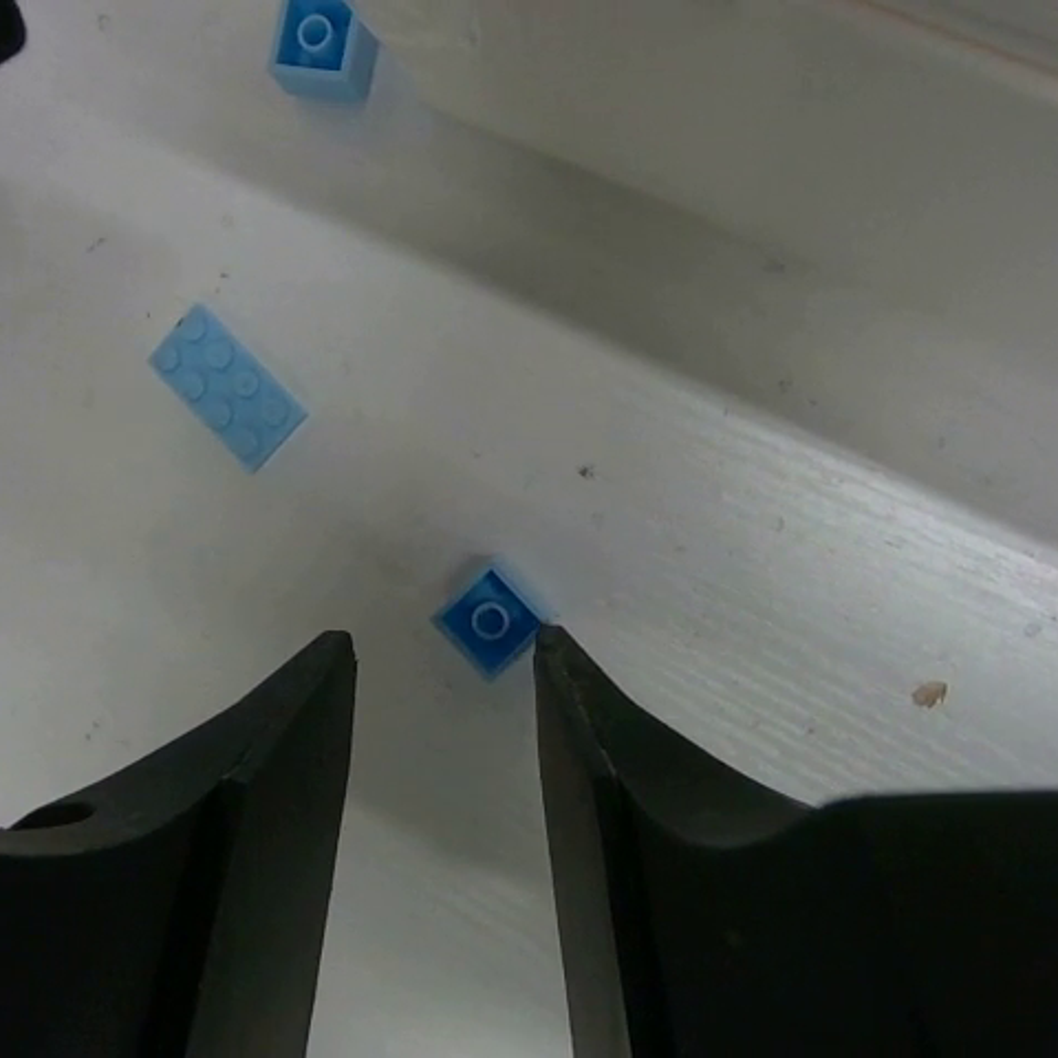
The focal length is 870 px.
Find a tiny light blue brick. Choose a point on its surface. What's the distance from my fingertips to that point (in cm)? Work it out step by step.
Where the fingertips would meet: at (443, 648), depth ≈ 14.9 cm
Tiny light blue brick: at (212, 373), depth ≈ 17.0 cm
Ahead = object depth − fingertip depth = 17.0 − 14.9 = 2.1 cm
Right of the fingertips ≈ -4.6 cm
Down from the fingertips ≈ -5.1 cm
Distance = √(ahead² + right² + down²) = √(2.1² + (-4.6)² + (-5.1)²) = 7.2 cm
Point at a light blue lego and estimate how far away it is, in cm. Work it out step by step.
Pixel: (325, 49)
Edge pixels: (274, 41), (376, 58)
Size in the image = √((376 − 274)² + (58 − 41)²) = 103 px
True size ≈ 1.9 cm
Distance = focal length × true size ÷ size in the image = 870 × 1.9 ÷ 103 = 16.0 cm
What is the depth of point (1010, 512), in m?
0.145
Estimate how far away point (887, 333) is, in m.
0.148
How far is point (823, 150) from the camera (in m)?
0.103
